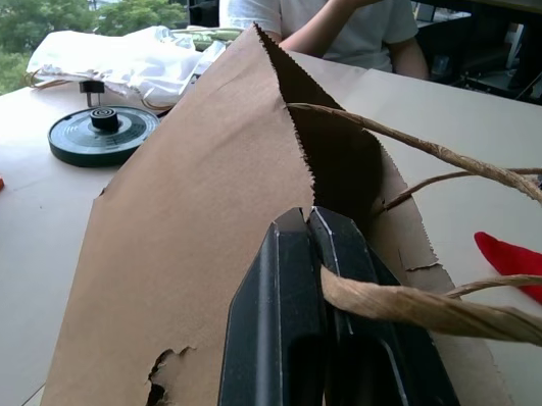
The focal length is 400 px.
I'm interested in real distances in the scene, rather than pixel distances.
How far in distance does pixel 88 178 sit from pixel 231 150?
30.3 cm

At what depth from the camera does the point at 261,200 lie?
0.388 feet

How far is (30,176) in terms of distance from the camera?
39.2 cm

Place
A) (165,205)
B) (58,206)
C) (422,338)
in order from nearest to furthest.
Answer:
(422,338) < (165,205) < (58,206)

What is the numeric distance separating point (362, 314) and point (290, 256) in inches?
0.65

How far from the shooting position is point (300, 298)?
6.3cm

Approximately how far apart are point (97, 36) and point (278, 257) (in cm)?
65.4

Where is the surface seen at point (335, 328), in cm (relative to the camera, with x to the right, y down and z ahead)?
(1.0, 1.9, 6.1)

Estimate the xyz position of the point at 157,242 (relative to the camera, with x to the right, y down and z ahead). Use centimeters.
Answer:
(-4.2, 1.5, 14.8)

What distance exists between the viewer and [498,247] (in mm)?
302

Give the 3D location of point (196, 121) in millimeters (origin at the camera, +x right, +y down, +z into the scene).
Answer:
(-31, -34, 170)

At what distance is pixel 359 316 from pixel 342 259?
0.011 meters

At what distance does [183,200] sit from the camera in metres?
0.147

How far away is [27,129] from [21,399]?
0.349 m

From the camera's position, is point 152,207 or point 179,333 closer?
point 179,333

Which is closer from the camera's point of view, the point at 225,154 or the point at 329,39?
the point at 225,154

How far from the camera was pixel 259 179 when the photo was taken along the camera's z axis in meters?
0.123

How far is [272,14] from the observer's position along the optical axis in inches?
34.93

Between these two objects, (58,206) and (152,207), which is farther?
(58,206)

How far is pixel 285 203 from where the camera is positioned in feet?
0.368

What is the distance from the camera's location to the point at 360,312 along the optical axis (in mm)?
60

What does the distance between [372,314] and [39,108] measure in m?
0.565

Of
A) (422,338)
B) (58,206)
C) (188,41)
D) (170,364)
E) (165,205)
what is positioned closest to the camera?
(422,338)
